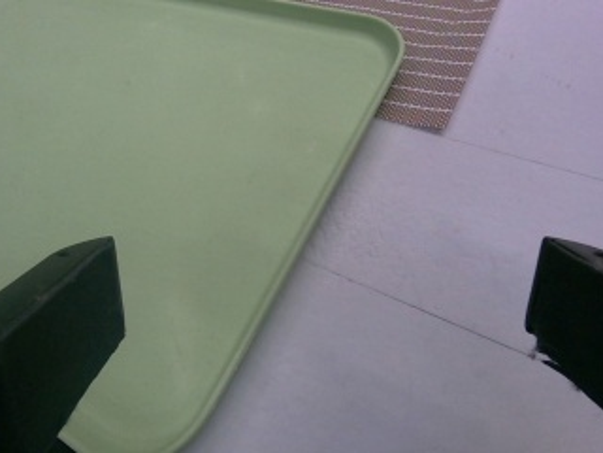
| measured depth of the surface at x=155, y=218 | 8.4 in |
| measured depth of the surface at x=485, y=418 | 6.0 in |
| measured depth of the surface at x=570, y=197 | 7.5 in |
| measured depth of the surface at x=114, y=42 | 11.7 in |
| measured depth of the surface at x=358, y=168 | 8.4 in |
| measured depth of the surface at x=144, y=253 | 8.0 in |
